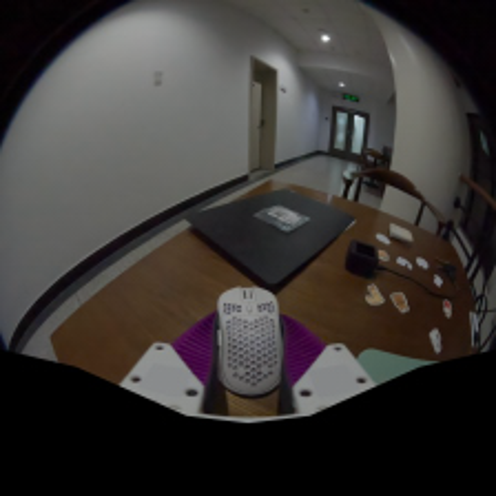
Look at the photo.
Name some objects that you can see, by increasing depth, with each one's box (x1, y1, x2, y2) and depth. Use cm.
1. purple round mat: [173, 312, 326, 385], 10.1 cm
2. green mat: [359, 350, 436, 383], 14.2 cm
3. sticker: [390, 292, 410, 312], 21.5 cm
4. sticker: [365, 283, 385, 306], 22.8 cm
5. black cube device: [345, 239, 379, 277], 25.7 cm
6. clear plastic packet: [255, 206, 310, 232], 38.2 cm
7. wooden chair: [343, 168, 447, 235], 86.1 cm

